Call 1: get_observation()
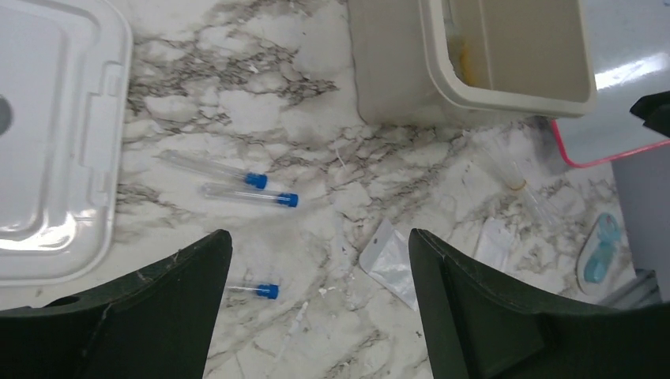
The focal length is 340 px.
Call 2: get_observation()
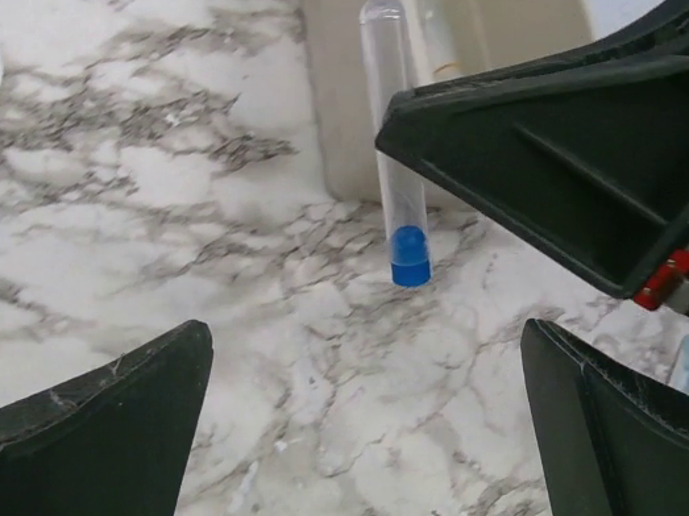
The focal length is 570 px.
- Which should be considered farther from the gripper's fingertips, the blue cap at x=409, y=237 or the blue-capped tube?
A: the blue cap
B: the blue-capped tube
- B
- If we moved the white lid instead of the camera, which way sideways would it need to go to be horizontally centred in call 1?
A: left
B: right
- B
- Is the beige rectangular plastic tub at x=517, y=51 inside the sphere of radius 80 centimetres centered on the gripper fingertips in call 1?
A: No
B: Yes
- B
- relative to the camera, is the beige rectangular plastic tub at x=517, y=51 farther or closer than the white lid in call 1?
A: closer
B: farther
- B
